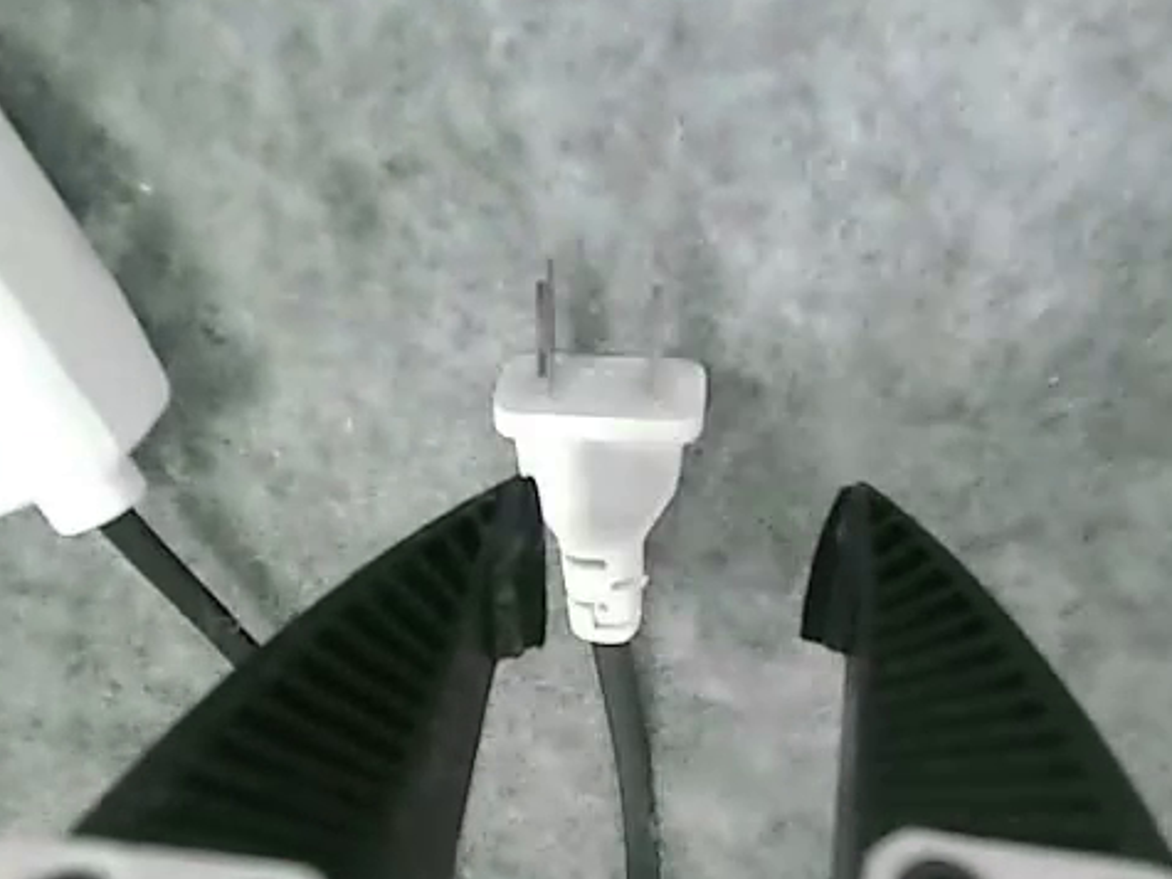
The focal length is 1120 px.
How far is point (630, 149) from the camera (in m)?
0.131
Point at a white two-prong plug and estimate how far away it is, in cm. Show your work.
Location: (600, 425)
Edge pixels: (508, 439), (676, 491)
Size in the image = sqrt((676 - 508)**2 + (491 - 439)**2) = 176 px
Physical size ~ 2.2 cm
Depth = focal length * physical size / size in the image = 1120 * 2.2 / 176 = 14.0 cm
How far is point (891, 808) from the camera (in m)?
0.082
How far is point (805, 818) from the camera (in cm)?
18.0
